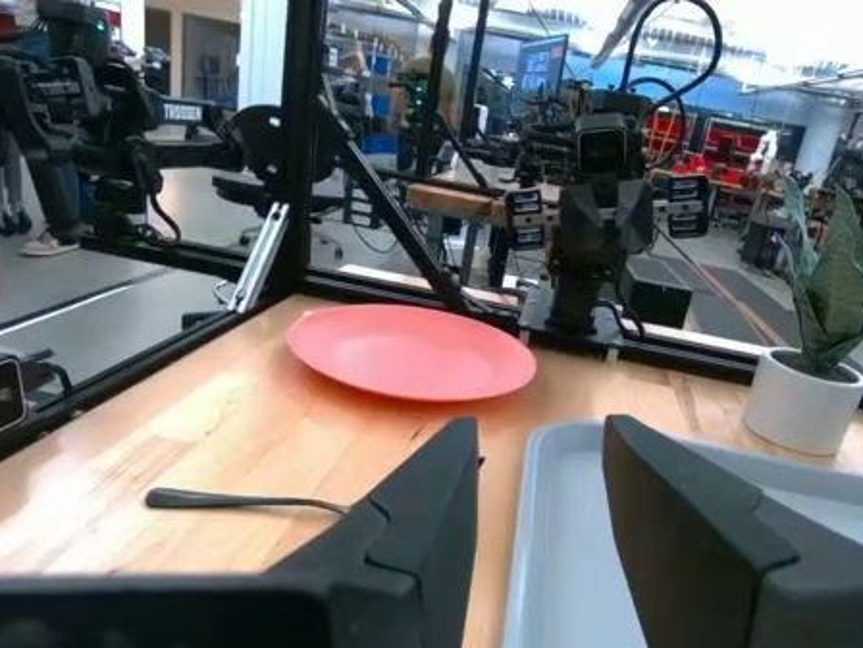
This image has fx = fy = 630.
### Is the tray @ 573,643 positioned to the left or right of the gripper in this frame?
right

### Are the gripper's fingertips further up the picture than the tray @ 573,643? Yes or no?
yes

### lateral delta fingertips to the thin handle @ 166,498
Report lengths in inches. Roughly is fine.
left by 8 in

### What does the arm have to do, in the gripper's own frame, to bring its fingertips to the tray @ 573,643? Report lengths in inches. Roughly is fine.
right by 1 in, then down by 8 in, then forward by 6 in

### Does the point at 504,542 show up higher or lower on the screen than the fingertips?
lower

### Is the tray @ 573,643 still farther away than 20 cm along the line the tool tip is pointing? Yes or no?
no

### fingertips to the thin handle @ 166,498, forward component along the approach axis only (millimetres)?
209 mm

